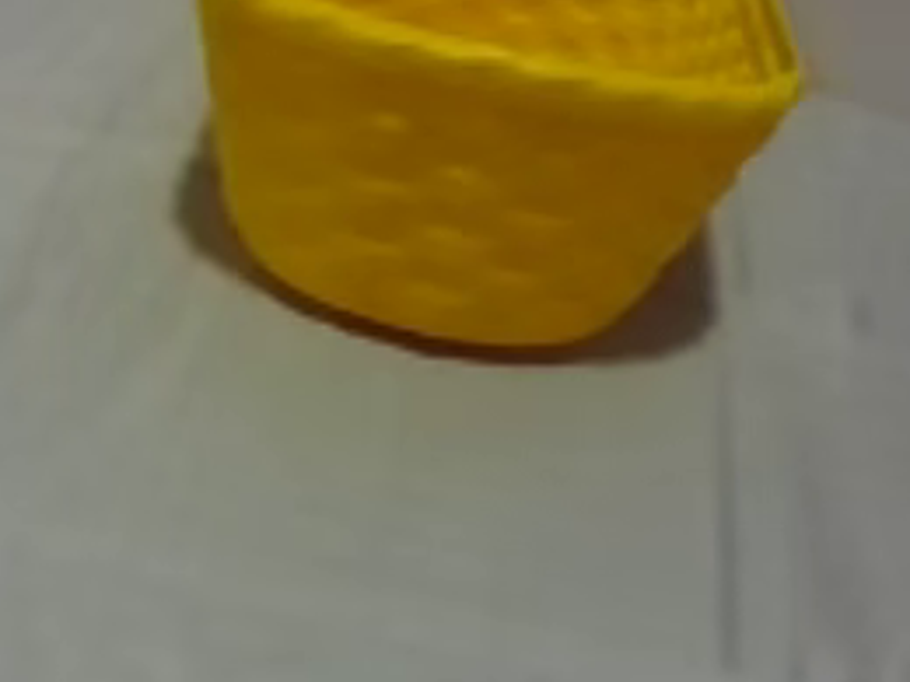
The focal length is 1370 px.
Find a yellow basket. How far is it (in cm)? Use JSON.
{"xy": [505, 82], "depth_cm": 33.1}
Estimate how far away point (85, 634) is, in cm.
30.3
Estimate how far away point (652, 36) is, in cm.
48.5
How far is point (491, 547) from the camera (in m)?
0.358
